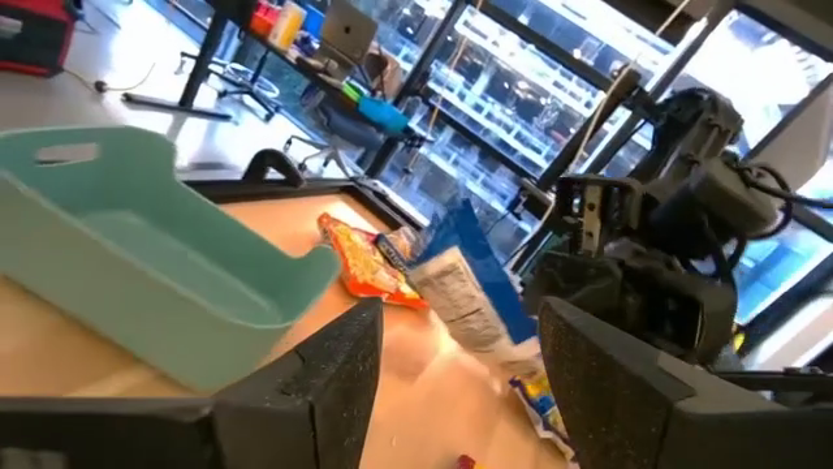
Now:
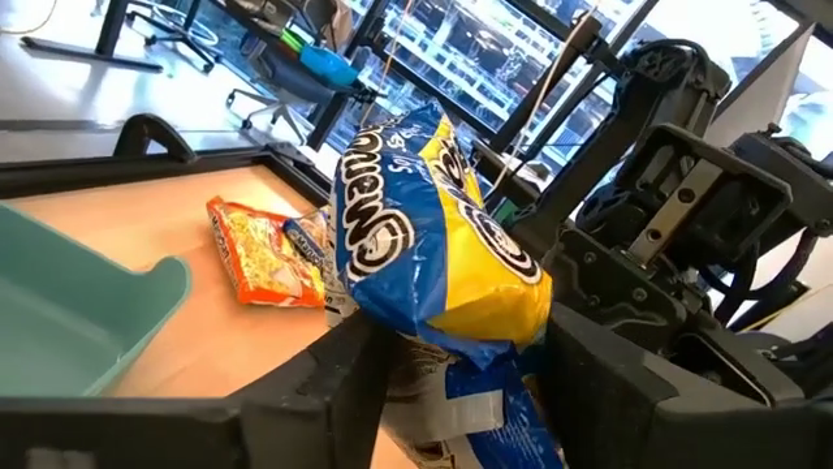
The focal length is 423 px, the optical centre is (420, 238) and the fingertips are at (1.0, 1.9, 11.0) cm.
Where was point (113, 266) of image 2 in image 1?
[277, 250]
